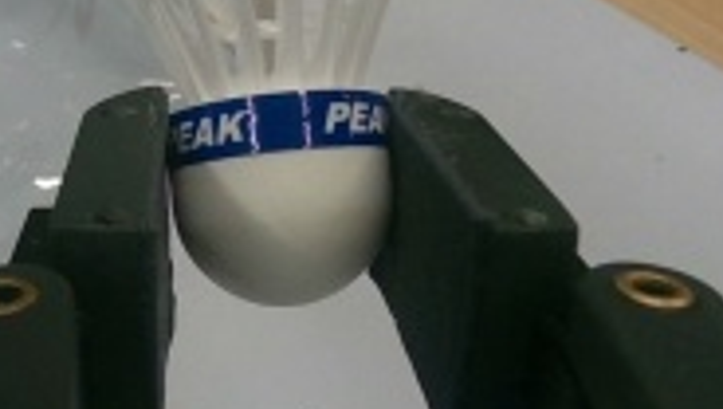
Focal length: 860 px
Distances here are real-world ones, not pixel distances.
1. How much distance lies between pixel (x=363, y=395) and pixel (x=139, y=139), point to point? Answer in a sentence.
Measured point to point, pixel (x=363, y=395) and pixel (x=139, y=139) are 181 mm apart.
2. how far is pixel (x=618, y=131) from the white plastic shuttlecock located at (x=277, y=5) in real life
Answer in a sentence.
Measured point to point, the white plastic shuttlecock located at (x=277, y=5) and pixel (x=618, y=131) are 247 mm apart.
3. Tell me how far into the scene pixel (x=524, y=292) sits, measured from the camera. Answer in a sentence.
The photo places pixel (x=524, y=292) at a depth of 82 mm.
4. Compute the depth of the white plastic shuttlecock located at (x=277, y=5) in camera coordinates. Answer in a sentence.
In camera coordinates, the white plastic shuttlecock located at (x=277, y=5) has a depth of 99 mm.
